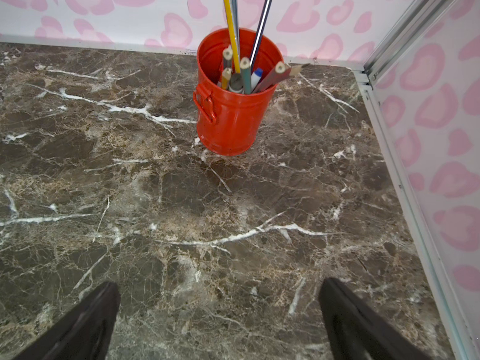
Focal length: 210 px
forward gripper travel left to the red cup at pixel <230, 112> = 166 millimetres.
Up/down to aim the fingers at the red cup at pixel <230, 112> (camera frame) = Up.
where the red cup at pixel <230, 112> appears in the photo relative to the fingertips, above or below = Above.
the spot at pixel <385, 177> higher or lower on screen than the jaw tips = Higher.
